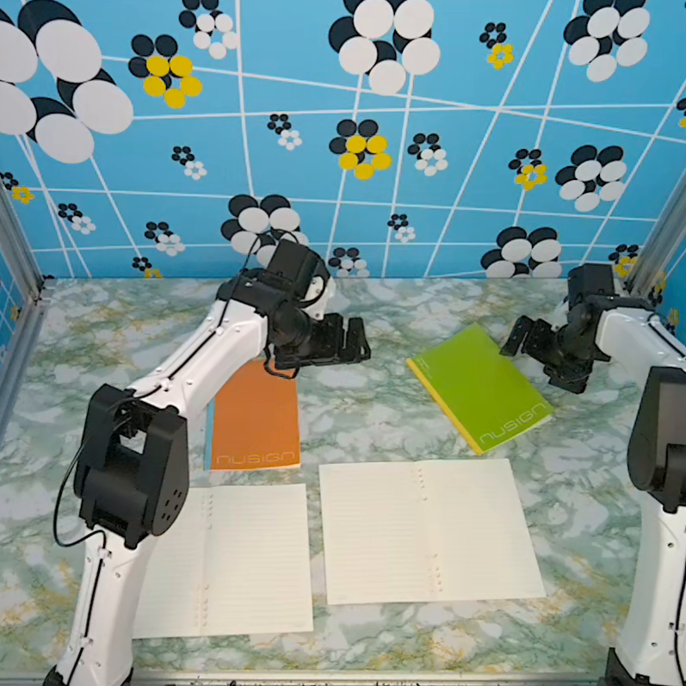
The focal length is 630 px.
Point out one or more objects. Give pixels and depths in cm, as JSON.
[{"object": "open lined notebook", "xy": [420, 529], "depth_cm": 92.7}]
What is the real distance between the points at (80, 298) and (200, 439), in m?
0.409
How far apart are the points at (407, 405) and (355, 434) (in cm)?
10.5
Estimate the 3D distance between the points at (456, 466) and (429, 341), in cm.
24.3
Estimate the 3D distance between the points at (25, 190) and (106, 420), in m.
0.699
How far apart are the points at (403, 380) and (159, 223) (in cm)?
52.7
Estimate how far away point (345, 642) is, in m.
0.825
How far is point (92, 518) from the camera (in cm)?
59.8
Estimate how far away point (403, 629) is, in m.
0.835
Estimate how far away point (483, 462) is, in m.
0.994
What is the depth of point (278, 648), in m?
0.819
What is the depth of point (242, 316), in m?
0.689
